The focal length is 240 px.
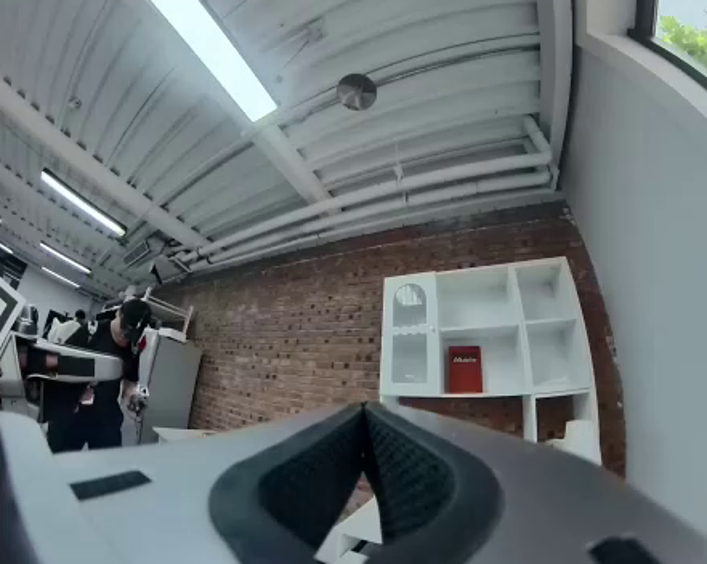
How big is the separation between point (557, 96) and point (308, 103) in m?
1.616

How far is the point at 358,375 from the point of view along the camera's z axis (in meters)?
1.586

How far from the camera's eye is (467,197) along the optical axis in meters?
1.623

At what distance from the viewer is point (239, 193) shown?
7.556 ft

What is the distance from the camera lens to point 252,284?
256.3 centimetres

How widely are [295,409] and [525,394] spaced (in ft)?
4.947

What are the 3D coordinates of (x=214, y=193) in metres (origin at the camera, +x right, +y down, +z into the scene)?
(-1.502, -0.953, 2.324)

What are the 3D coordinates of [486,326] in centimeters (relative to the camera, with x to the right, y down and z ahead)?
(65.2, 21.7, 108.0)

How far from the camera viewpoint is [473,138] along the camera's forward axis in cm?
155.9

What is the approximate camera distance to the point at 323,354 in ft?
5.846

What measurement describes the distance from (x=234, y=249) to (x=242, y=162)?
940 millimetres

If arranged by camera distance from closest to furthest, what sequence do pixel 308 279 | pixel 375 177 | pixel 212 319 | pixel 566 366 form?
1. pixel 566 366
2. pixel 375 177
3. pixel 308 279
4. pixel 212 319

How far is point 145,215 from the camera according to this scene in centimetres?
257.0

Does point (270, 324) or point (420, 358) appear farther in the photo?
point (270, 324)

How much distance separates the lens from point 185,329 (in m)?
2.674

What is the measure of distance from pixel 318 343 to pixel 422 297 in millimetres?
951

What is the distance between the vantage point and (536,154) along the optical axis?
3.830 ft

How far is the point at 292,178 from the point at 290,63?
0.857 metres

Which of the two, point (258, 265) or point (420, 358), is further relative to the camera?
point (258, 265)

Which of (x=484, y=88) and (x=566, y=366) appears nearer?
(x=566, y=366)

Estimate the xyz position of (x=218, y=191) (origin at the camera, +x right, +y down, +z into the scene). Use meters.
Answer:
(-1.431, -0.957, 2.303)

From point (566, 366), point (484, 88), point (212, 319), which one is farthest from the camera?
point (212, 319)

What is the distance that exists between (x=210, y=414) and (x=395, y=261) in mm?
2273
